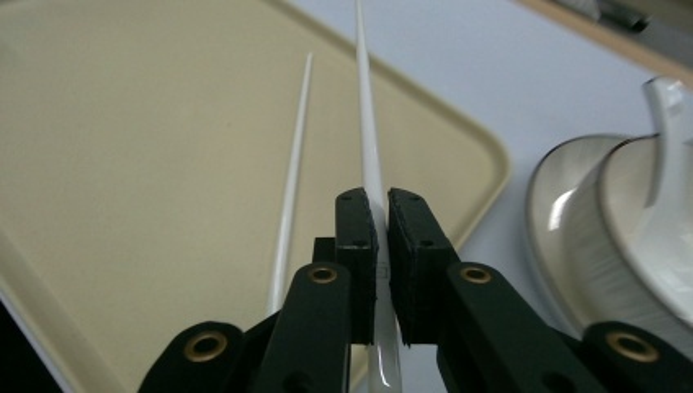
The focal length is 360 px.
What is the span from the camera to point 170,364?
5.3 centimetres

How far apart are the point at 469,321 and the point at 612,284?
0.125 meters

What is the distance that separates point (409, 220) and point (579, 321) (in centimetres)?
13.2

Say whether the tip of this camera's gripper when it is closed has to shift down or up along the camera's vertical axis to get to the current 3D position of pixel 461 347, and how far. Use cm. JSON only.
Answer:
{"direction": "down", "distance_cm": 2.2}

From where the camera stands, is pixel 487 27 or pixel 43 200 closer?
pixel 43 200

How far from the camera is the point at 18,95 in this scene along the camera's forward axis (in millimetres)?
227

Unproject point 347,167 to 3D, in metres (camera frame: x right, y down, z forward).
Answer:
(0.001, -0.018, 0.229)

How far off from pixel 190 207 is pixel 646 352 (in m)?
0.198

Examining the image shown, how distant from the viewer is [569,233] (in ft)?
0.565

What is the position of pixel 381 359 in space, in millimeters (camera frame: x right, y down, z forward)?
(9, 41, 89)

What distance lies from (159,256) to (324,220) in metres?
0.088

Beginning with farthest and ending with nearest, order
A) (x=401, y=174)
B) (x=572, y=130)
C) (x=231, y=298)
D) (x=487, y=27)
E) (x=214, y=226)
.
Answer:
(x=487, y=27) > (x=572, y=130) > (x=401, y=174) > (x=214, y=226) > (x=231, y=298)

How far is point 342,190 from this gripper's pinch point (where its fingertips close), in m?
0.108

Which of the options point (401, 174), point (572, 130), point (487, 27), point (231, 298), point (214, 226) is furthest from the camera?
point (487, 27)

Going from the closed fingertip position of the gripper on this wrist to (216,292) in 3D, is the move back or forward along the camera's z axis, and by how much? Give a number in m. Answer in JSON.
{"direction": "forward", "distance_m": 0.063}

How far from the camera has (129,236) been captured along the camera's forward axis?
0.185 meters

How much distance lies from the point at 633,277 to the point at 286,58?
0.258m

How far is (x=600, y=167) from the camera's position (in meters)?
0.165

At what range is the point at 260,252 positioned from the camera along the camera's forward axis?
0.622ft

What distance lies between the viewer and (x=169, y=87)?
24.8 cm

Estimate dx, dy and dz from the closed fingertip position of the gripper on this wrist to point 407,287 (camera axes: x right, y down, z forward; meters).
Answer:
(0.005, 0.014, -0.032)

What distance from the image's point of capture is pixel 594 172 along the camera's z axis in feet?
0.551

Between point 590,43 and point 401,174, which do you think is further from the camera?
point 590,43

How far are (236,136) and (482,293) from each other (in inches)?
7.88

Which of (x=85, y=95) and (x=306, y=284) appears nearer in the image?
(x=306, y=284)

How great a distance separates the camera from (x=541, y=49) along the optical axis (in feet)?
1.133

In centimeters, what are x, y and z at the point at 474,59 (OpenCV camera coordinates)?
(11.7, -12.3, 32.0)
